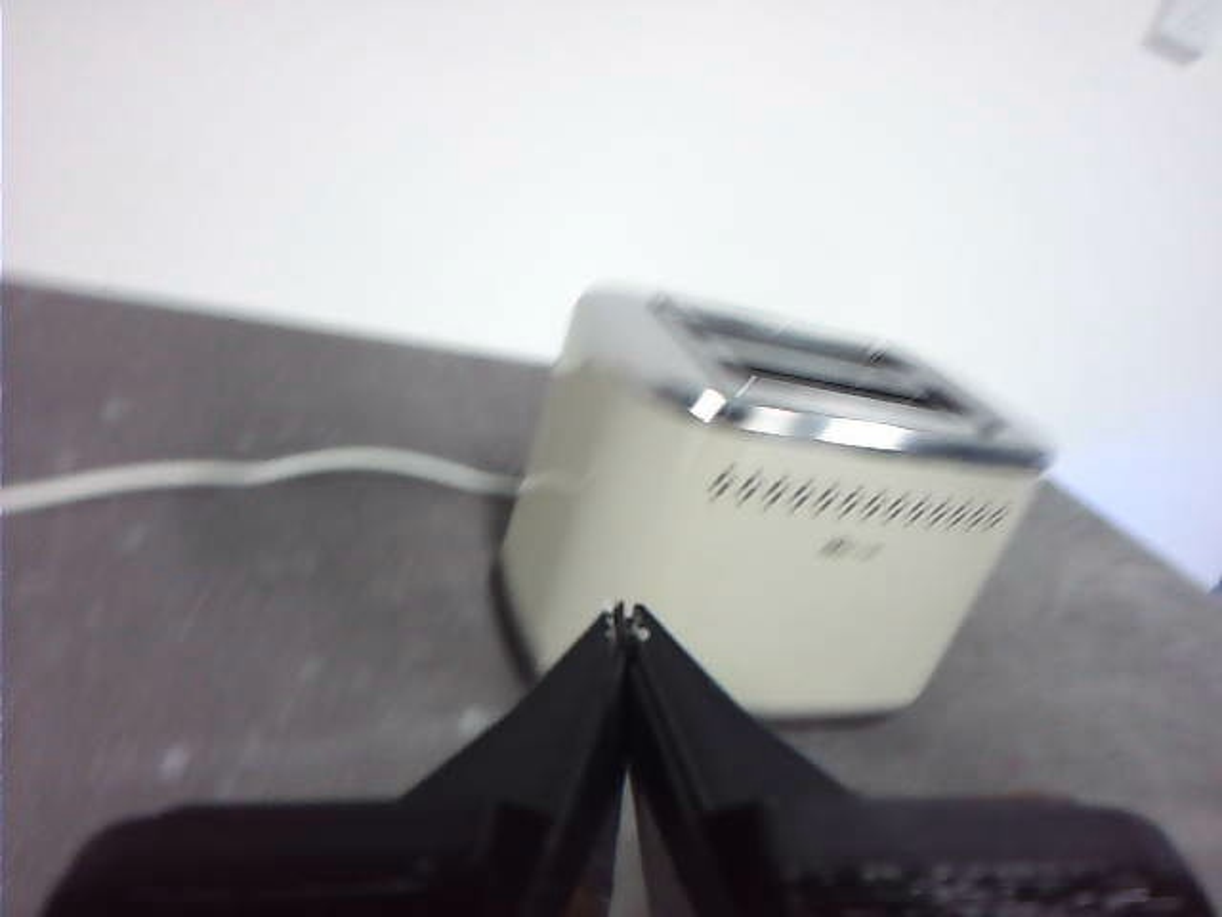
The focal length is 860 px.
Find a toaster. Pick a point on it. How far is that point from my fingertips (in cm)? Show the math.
Where the fingertips would meet: at (624, 634), depth: about 13.3 cm
Toaster: at (808, 501), depth: about 38.4 cm
Ahead = object depth - fingertip depth = 38.4 - 13.3 = 25.1 cm
Right of the fingertips: about 8.1 cm
Down from the fingertips: about -0.8 cm
Straight-line distance = sqrt(ahead^2 + right^2 + down^2) = sqrt(25.1^2 + 8.1^2 + (-0.8)^2) = 26.4 cm
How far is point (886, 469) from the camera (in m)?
0.389
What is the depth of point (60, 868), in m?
0.292
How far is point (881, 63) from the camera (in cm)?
84.5
